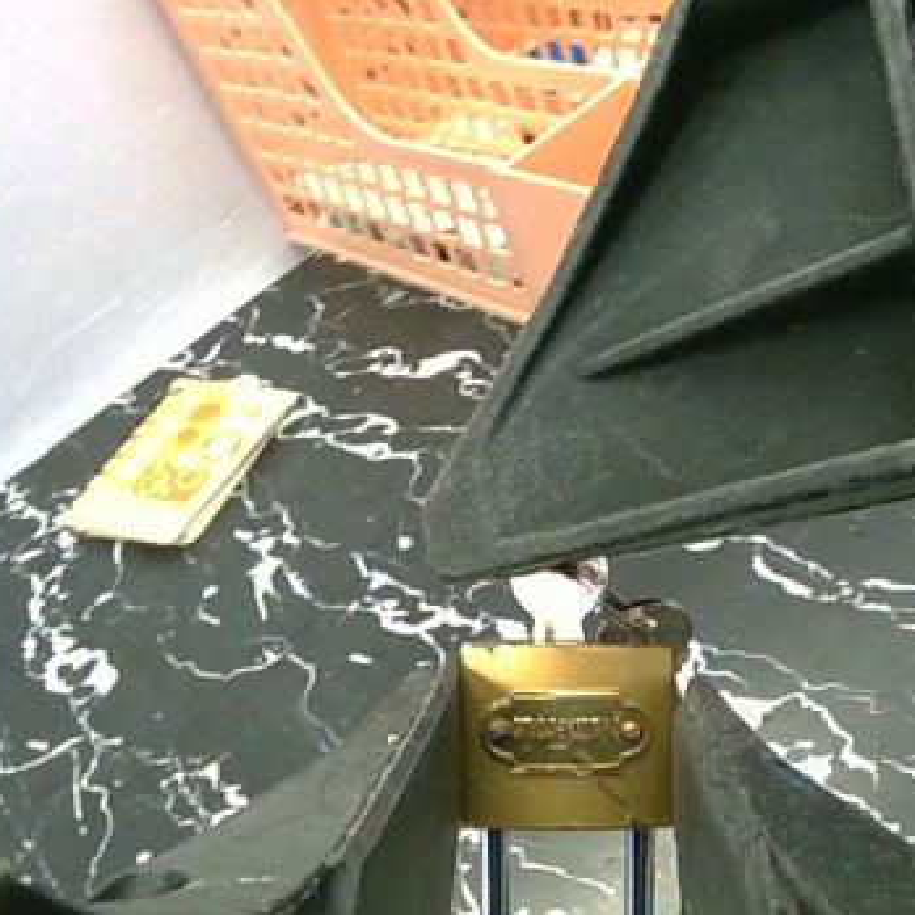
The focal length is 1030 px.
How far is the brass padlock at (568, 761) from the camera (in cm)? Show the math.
Physical size ~ 2.5 cm
Endpoints: (568, 646), (568, 829)
Size in pixels = 829 - 646 = 183 px
Distance from the camera = focal length * physical size / size in pixels = 1030 * 2.5 / 183 = 14.1 cm
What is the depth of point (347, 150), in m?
0.522
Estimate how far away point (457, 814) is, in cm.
14.0
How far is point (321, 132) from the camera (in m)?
0.531
